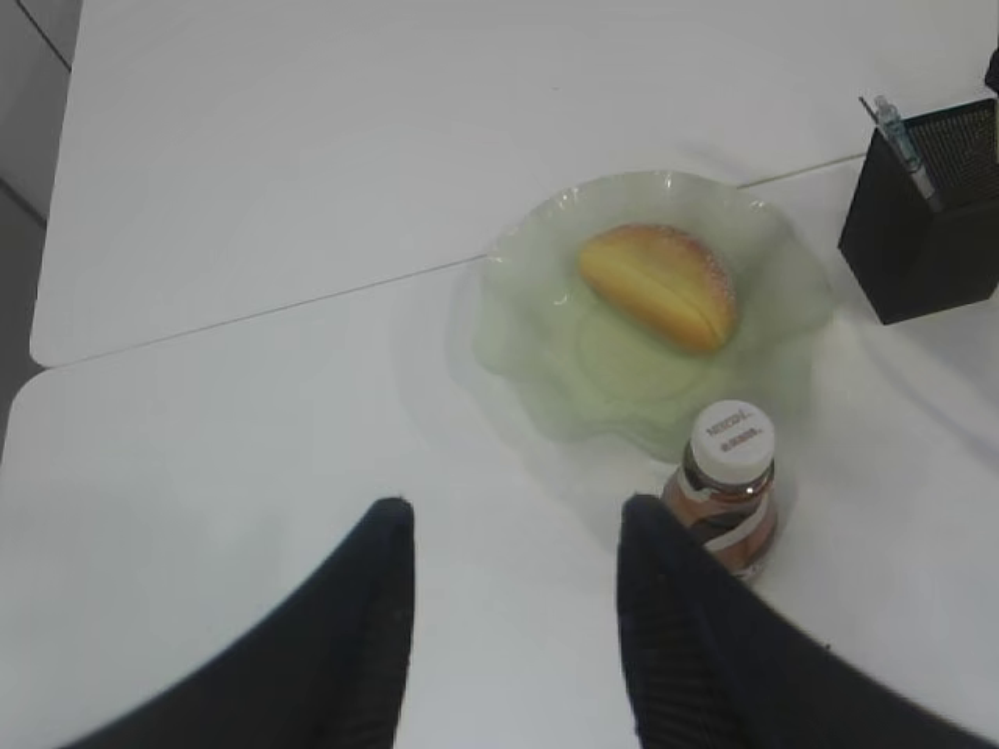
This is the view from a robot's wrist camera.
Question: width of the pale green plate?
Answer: ~8.3in.

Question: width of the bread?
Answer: ~2.4in.

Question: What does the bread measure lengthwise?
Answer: ~4.3in.

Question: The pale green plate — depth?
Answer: ~20.5in.

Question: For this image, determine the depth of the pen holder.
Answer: ~17.8in.

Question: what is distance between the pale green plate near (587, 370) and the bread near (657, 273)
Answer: ~3.2in.

